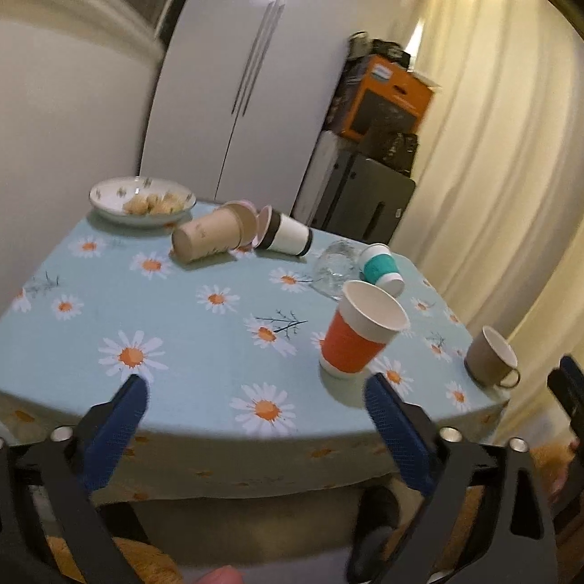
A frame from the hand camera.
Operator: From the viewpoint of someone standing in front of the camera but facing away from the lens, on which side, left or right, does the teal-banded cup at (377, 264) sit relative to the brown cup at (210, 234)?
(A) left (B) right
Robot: B
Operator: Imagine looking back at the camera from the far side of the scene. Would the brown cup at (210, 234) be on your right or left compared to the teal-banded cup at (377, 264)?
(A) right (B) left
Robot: A
